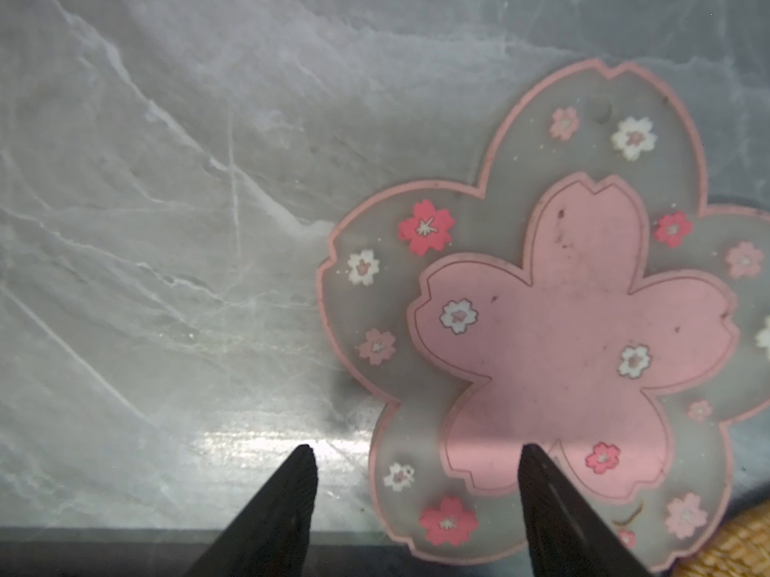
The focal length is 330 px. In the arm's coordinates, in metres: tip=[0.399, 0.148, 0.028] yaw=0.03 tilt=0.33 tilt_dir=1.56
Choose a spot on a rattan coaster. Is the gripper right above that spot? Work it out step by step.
Rattan coaster: at (762, 549)
Where the gripper would land: (419, 430)
Error right in the picture ≈ 0.118 m
Error up in the picture ≈ -0.039 m
Picture right, in the arm's axes = (cos(yaw), sin(yaw)) = (cos(0.03), sin(0.03)) = (1.000, 0.030)
Picture up, in the arm's axes = (-sin(yaw), cos(yaw)) = (-0.030, 1.000)
Move = error right * picture right + error up * picture up = 0.118 * (1.000, 0.030) + (-0.039) * (-0.030, 1.000) = (0.119, -0.035) m
Goal = tip + move = (0.399, 0.148) + (0.119, -0.035) = (0.518, 0.113) m
Length of the move = sqrt(0.119^2 + (-0.035)^2) = 0.124 m
Lined up (within 0.02 m)? 0.124 >= 0.02, so no
